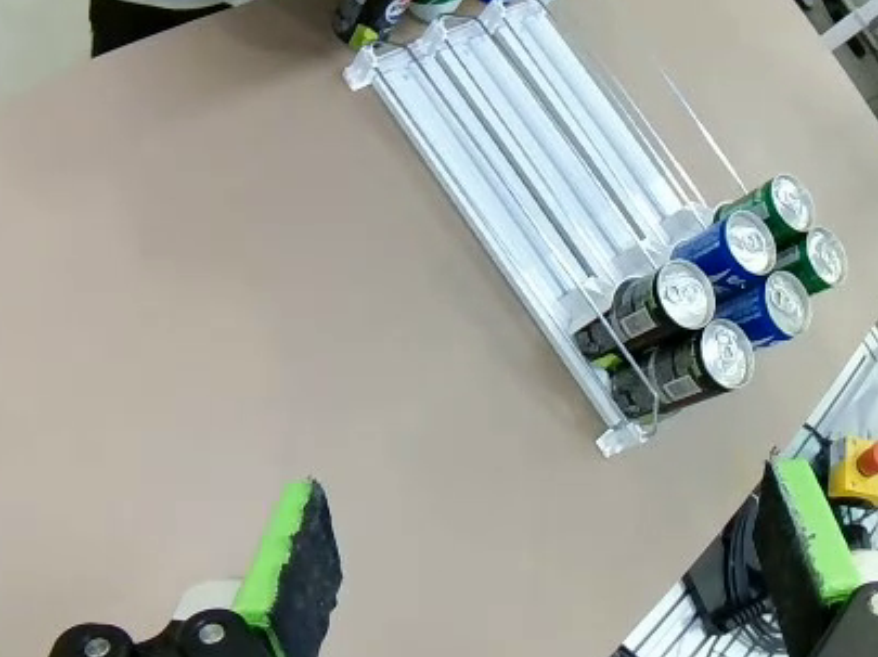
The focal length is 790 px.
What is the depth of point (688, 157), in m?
0.78
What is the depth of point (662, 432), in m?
0.65
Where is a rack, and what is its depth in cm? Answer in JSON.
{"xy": [514, 107], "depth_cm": 68.8}
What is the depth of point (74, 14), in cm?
141.6
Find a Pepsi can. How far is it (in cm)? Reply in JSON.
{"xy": [736, 252], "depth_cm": 55.6}
